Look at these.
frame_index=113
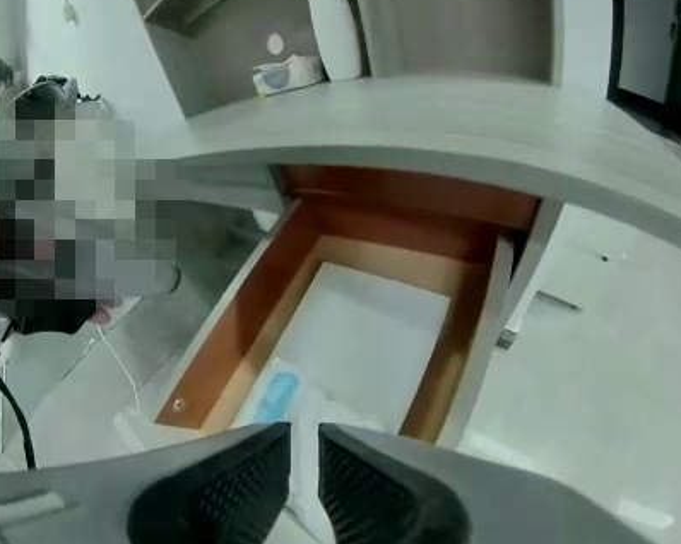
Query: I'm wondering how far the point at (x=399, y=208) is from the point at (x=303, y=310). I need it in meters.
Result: 0.118m
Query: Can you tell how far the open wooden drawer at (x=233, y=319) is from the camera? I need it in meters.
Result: 0.202m
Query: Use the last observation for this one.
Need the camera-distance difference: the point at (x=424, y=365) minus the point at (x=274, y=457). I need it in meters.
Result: 0.090m
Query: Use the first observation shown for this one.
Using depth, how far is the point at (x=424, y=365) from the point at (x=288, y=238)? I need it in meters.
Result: 0.160m
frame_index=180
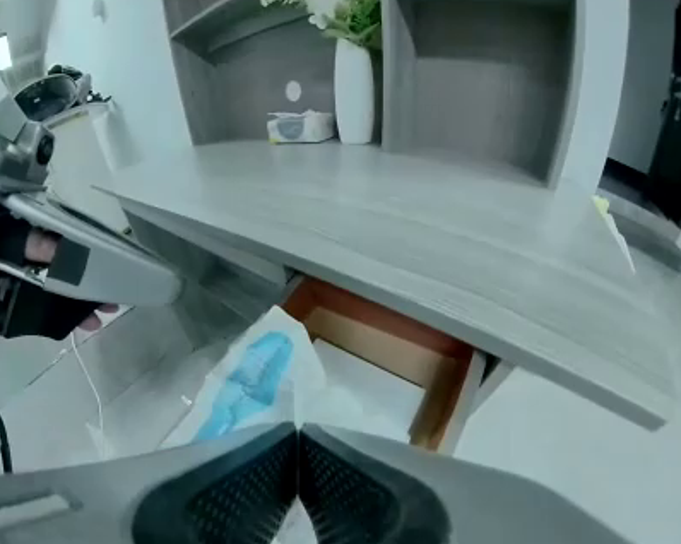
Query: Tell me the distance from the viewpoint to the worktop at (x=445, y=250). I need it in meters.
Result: 0.167m
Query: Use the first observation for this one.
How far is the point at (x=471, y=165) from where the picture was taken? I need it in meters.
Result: 0.094m
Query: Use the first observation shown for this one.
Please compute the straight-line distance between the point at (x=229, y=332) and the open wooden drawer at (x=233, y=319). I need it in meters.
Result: 0.013m
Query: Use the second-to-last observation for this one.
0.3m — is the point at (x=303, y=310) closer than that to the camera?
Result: yes
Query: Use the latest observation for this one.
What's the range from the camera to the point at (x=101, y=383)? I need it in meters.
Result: 0.631m
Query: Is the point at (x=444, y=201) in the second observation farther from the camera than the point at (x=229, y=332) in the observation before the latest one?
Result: yes
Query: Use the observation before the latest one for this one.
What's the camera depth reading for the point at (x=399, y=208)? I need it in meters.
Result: 0.208m
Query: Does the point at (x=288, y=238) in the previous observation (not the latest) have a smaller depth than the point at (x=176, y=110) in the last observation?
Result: yes
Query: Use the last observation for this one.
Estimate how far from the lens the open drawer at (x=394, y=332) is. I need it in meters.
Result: 0.259m
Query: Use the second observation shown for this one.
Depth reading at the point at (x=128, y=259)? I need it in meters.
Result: 0.099m
